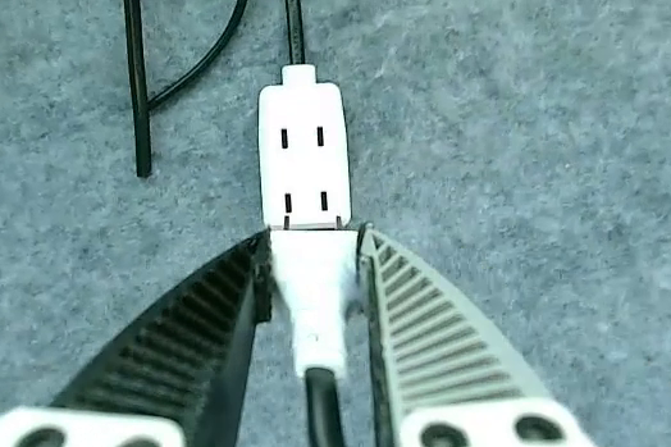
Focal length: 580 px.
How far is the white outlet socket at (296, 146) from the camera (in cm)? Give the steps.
Actual span ≈ 2.9 cm
Edges: (259, 148), (347, 144)
Apparent span = √((347 − 259)² + (148 − 144)²) = 88 px
Distance from the camera = focal length × actual span ÷ apparent span = 580 × 2.9 ÷ 88 = 19.1 cm
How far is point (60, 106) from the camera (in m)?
0.208
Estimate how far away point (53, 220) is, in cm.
21.0
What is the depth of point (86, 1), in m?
0.206
